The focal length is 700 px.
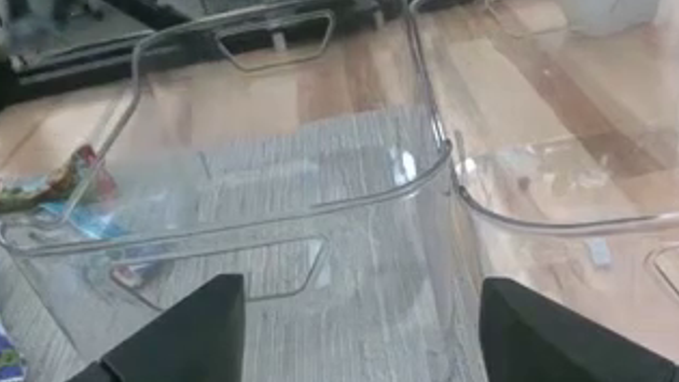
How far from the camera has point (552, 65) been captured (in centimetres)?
55.8

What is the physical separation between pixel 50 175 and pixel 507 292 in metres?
0.512

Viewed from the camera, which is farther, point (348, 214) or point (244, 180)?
point (244, 180)

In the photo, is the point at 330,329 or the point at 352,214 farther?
the point at 330,329

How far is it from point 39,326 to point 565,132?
1.129ft

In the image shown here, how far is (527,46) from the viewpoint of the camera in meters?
0.603

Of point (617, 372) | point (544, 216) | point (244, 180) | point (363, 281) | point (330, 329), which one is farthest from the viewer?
point (244, 180)

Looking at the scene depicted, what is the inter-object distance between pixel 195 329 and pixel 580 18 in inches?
22.99

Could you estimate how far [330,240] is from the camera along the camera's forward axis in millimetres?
253

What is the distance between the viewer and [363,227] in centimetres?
25.0

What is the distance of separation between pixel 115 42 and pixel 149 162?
11.16 inches

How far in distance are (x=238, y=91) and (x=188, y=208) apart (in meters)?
0.202

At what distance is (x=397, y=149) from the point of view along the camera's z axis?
19.12 inches

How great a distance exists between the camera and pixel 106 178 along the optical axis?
54.2 centimetres

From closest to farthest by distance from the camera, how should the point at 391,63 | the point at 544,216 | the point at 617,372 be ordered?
1. the point at 617,372
2. the point at 544,216
3. the point at 391,63

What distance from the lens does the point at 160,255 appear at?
234mm

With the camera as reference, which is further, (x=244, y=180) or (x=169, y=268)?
(x=244, y=180)

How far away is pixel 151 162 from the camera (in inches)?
21.75

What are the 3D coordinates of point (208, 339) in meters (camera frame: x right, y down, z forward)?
(-0.015, 0.017, 0.081)

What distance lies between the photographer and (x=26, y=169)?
0.582 metres

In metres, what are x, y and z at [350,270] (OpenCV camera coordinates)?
(0.004, 0.031, 0.273)

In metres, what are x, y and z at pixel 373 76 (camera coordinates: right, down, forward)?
(0.030, -0.101, 0.624)
